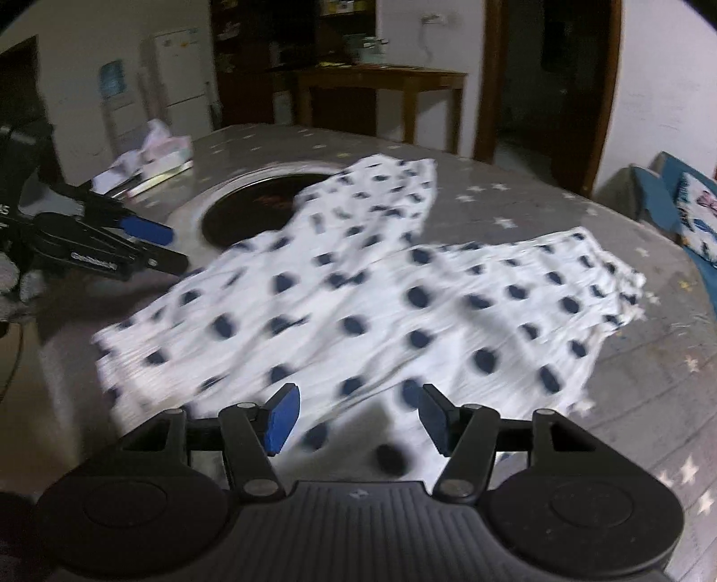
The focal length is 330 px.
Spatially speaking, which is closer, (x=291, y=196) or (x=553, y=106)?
(x=291, y=196)

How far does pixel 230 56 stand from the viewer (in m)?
2.752

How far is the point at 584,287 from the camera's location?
0.278 m

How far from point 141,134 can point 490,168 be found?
3.662 m

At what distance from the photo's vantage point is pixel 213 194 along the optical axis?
0.457 metres

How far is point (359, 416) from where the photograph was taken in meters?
0.187

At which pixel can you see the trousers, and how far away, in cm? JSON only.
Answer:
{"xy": [359, 305], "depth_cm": 25.0}

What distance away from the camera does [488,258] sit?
0.297 m

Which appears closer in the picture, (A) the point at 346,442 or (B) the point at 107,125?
(A) the point at 346,442

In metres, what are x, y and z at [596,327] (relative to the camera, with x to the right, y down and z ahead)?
(0.209, 0.014, 0.240)

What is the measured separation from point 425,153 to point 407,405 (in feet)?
1.713

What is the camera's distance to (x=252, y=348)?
0.220 meters

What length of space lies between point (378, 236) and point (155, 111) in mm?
3657

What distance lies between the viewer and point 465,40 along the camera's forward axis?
1.523 metres

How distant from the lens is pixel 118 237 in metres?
0.193

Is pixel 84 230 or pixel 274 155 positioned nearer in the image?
pixel 84 230

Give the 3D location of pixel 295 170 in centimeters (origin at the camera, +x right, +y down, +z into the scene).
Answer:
(-10.4, -23.3, 51.0)

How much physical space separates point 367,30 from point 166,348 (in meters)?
2.742
